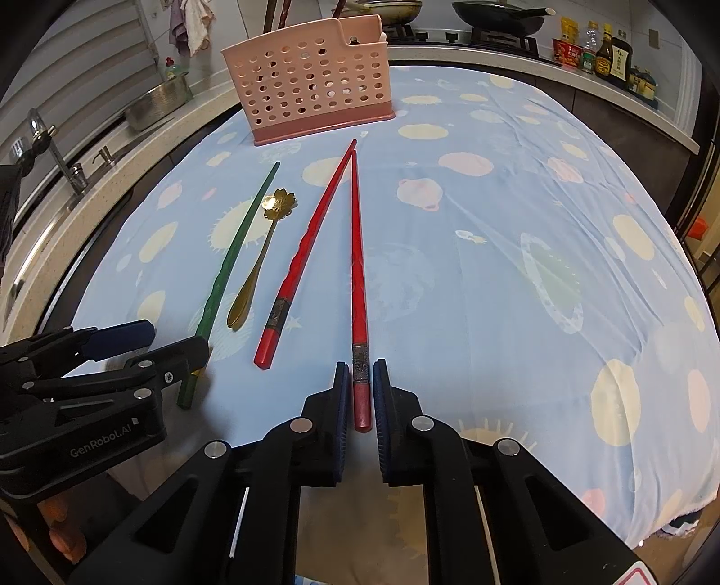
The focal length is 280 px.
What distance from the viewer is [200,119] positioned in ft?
1.284

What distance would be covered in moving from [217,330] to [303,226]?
0.092 m

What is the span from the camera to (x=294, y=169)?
0.785 feet

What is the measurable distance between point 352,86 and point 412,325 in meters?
0.286

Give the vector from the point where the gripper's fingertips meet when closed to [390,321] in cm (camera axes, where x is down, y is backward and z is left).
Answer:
(-2.7, -0.9, -1.3)

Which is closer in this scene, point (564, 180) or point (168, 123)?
point (564, 180)

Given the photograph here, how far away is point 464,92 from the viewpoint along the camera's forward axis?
348 millimetres

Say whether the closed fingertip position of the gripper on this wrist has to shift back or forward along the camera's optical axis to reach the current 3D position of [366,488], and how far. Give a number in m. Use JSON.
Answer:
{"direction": "back", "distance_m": 0.034}

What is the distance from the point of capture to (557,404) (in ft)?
0.327

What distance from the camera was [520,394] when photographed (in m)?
0.107

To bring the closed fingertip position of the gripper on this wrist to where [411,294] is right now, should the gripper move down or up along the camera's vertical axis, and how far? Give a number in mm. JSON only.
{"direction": "up", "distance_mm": 41}

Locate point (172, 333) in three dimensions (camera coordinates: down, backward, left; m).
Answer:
(0.021, -0.153, 0.126)

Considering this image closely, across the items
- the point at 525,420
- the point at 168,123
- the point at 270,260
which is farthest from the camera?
the point at 168,123

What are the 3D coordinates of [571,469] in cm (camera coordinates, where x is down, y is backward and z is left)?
(7.5, -8.1, -9.4)

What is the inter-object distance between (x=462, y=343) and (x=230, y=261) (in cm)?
15.9

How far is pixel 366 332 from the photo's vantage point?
0.443ft

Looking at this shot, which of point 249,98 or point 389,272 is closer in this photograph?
point 389,272

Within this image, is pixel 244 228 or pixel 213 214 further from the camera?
pixel 213 214

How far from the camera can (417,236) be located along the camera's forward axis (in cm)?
16.8

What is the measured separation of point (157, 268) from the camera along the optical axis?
195mm

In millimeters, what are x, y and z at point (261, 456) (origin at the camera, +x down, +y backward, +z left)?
(39, -60, 25)

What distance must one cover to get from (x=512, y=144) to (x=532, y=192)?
9.5cm

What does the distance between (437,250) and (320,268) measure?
0.230 feet

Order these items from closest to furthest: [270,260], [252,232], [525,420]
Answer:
1. [525,420]
2. [270,260]
3. [252,232]

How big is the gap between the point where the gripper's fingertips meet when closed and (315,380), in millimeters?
23

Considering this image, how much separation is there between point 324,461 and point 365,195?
18.1 cm

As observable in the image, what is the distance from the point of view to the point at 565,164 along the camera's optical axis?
204 mm
